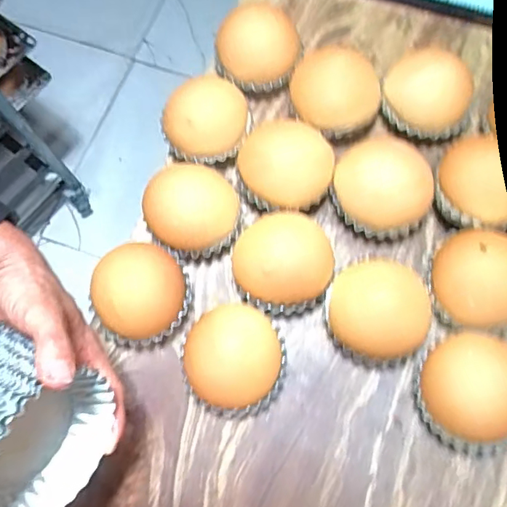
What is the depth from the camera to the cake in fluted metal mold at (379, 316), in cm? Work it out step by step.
Opposite edges: (325, 309), (432, 309)
Actual size across the line of sight ≈ 9.9 cm
Size in pixels = 432 - 325 = 107 px
Focal length ≈ 480 px
Distance = focal length * actual size / size in pixels = 480 * 9.9 / 107 = 44.4 cm
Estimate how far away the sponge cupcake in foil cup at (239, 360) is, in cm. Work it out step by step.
Opposite edges: (233, 302), (233, 416)
Actual size across the line of sight ≈ 10.7 cm
Size in pixels = 416 - 302 = 114 px
Distance = focal length * actual size / size in pixels = 480 * 10.7 / 114 = 45.1 cm
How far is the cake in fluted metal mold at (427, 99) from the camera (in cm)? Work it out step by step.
Opposite edges: (427, 46), (427, 140)
Actual size across the line of sight ≈ 10.1 cm
Size in pixels = 140 - 46 = 94 px
Distance = focal length * actual size / size in pixels = 480 * 10.1 / 94 = 51.6 cm
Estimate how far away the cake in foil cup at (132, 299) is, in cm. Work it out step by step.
Opposite edges: (137, 242), (138, 343)
Actual size across the line of sight ≈ 9.9 cm
Size in pixels = sqrt((138 - 137)^2 + (343 - 242)^2) = 101 px
Distance = focal length * actual size / size in pixels = 480 * 9.9 / 101 = 47.0 cm
